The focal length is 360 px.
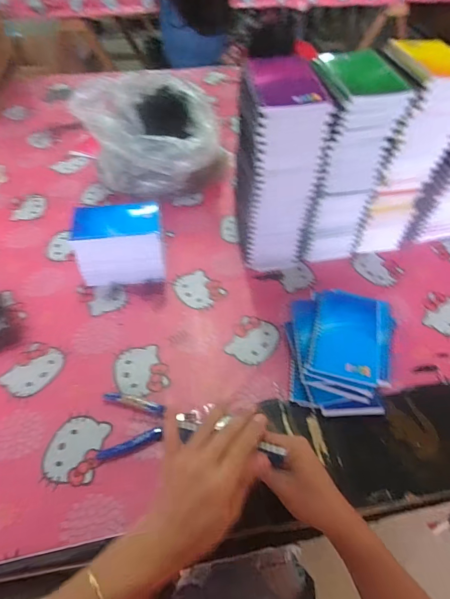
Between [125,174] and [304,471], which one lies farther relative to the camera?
[125,174]

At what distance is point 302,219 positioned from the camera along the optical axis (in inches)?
22.58

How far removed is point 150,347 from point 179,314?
7.1cm

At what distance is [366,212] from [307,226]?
101mm

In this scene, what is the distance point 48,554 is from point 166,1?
7.090 ft

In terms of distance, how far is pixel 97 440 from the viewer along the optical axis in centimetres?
45.8

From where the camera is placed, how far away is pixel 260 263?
630 millimetres

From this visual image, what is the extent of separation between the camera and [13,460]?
445mm

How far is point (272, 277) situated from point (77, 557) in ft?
1.516

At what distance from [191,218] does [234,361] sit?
333mm

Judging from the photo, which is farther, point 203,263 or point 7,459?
point 203,263

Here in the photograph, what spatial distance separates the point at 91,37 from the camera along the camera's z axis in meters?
2.070

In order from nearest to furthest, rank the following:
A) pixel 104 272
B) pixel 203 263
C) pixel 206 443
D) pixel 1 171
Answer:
1. pixel 206 443
2. pixel 104 272
3. pixel 203 263
4. pixel 1 171

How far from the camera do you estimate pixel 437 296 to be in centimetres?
61.1

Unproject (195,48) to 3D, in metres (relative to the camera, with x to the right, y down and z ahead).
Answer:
(-0.152, -1.297, 1.863)

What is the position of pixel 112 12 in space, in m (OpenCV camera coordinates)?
(-0.574, -1.464, 1.839)

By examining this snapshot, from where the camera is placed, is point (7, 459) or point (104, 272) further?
point (104, 272)

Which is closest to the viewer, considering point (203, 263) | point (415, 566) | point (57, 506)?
point (57, 506)

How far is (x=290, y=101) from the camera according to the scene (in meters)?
0.419

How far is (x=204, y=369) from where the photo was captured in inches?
20.59

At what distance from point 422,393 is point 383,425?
0.086 metres

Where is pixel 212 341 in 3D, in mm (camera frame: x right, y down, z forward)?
(-19, 65, 551)

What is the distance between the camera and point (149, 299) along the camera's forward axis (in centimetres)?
59.3
